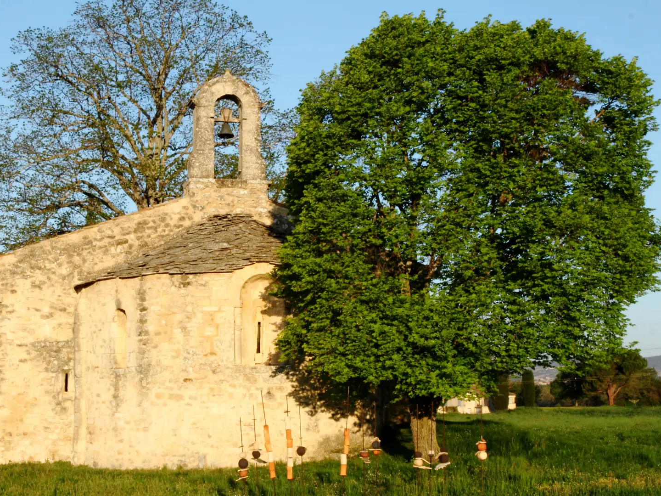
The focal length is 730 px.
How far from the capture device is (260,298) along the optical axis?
643 inches

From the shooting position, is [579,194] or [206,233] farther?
[206,233]

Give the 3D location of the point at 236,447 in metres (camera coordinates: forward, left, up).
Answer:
(15.28, 1.98, -4.17)

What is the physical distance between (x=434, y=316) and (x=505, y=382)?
3095cm

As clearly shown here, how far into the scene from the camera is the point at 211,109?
1846cm

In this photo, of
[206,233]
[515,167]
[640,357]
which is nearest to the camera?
[515,167]

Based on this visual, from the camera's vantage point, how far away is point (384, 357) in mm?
13447

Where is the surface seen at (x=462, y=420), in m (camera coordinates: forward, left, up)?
(26.29, -4.66, -6.14)

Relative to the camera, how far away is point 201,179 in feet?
60.5

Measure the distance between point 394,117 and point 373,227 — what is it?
2270 millimetres

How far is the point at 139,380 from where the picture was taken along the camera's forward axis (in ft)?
51.6

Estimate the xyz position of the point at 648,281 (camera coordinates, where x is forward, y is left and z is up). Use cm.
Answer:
(1390, -590, -63)

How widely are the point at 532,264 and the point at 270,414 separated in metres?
6.41

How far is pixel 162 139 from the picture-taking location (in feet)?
86.6

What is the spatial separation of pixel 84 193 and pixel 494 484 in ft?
61.4

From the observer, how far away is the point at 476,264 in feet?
44.3

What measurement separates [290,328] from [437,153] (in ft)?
14.8

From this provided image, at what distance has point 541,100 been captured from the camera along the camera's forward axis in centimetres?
1387

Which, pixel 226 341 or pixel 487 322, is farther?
pixel 226 341

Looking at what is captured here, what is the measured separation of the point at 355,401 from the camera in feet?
54.1

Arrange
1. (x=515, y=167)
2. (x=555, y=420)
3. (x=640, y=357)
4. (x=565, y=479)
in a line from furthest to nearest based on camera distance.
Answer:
(x=640, y=357)
(x=555, y=420)
(x=515, y=167)
(x=565, y=479)

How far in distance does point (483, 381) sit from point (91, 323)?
913cm

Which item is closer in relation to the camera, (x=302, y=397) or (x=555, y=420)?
(x=302, y=397)
